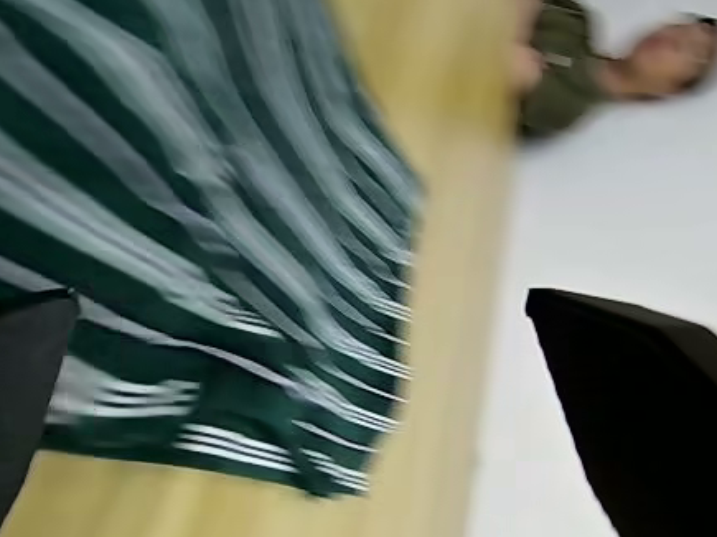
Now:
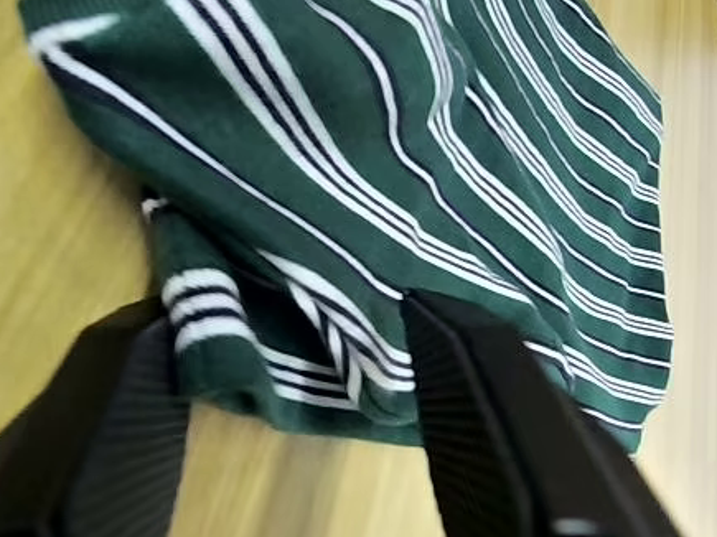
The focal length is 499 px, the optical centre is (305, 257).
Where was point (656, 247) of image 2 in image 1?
[405, 302]
